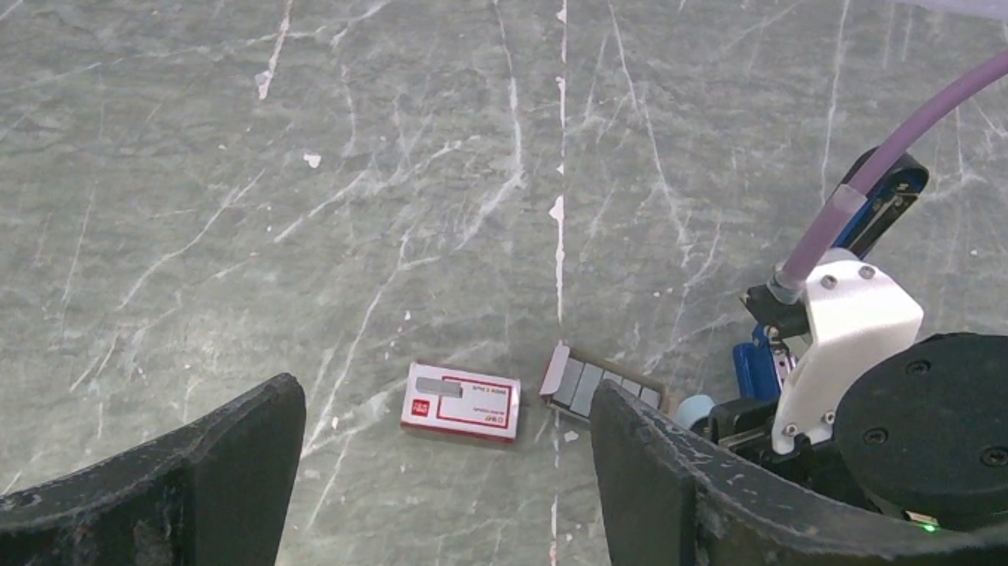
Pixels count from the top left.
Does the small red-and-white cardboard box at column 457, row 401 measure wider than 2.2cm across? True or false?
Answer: True.
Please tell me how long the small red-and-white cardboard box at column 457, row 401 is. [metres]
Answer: 0.068m.
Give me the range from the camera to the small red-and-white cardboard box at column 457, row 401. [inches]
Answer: 15.2in.
